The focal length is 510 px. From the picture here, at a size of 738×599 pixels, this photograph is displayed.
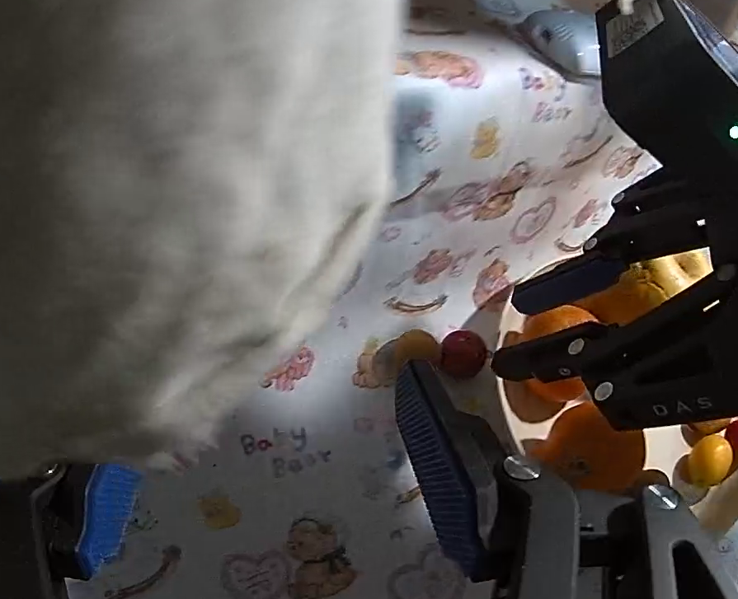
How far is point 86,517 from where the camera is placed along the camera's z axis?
6.7 cm

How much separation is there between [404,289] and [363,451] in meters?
0.08

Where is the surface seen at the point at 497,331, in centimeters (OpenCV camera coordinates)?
(7.3, 1.9, 28.2)

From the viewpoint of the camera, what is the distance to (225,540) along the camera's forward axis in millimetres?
191

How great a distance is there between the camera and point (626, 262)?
198 millimetres

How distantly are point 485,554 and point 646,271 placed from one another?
213 mm

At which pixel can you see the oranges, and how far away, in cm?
[596,448], 19.9 cm

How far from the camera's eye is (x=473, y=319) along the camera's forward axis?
0.29m

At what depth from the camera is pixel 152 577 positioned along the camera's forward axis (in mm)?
173

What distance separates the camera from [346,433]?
235 mm

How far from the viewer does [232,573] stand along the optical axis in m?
0.18

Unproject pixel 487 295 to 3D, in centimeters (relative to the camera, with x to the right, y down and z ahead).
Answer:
(7.1, -0.1, 29.6)

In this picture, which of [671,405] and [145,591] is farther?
[145,591]

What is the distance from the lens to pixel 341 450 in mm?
229

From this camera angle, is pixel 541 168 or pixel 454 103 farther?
pixel 541 168

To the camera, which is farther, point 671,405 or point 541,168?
point 541,168

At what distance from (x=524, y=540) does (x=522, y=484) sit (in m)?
0.01

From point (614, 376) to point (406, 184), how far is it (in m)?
0.10

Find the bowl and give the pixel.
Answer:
(724, 510)
